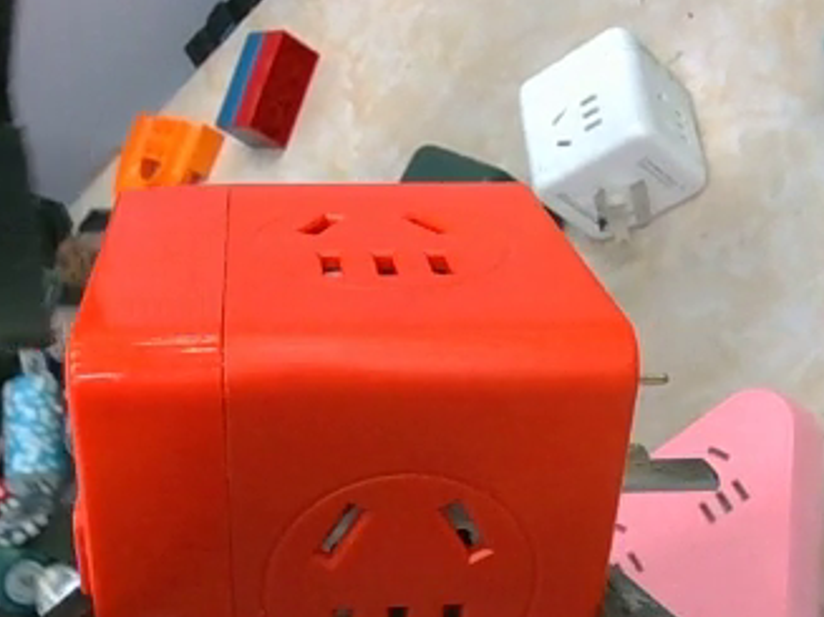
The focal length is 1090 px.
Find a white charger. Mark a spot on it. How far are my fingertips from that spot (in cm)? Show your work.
Where the fingertips would meet: at (360, 595), depth ≈ 14.9 cm
White charger: at (606, 101), depth ≈ 43.3 cm
Ahead = object depth − fingertip depth = 43.3 − 14.9 = 28.4 cm
Right of the fingertips ≈ 9.8 cm
Down from the fingertips ≈ -16.0 cm
Straight-line distance = √(ahead² + right² + down²) = √(28.4² + 9.8² + (-16.0)²) = 34.0 cm
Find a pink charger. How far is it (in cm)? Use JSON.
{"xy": [716, 547], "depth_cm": 34.6}
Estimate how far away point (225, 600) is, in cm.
12.1
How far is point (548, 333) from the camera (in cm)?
11.2
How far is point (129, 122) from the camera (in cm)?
88.4
